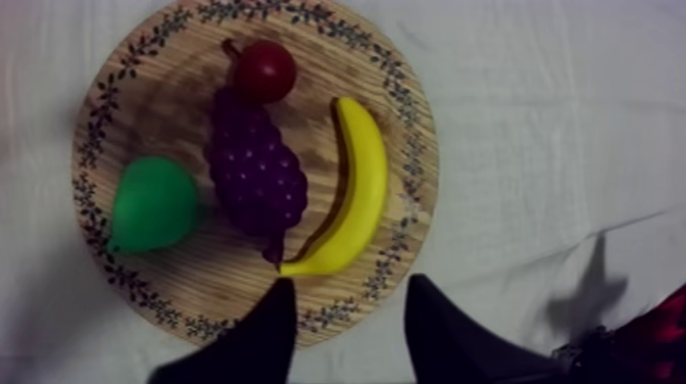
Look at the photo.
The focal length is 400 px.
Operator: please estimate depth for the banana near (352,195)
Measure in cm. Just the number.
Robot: 31.9
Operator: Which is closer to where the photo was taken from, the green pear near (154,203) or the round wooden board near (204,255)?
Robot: green pear
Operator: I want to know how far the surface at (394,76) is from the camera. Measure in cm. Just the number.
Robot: 34.0
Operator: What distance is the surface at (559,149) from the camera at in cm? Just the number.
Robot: 40.9
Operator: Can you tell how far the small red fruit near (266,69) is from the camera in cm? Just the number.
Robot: 27.6
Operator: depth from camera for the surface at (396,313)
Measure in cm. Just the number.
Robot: 37.3
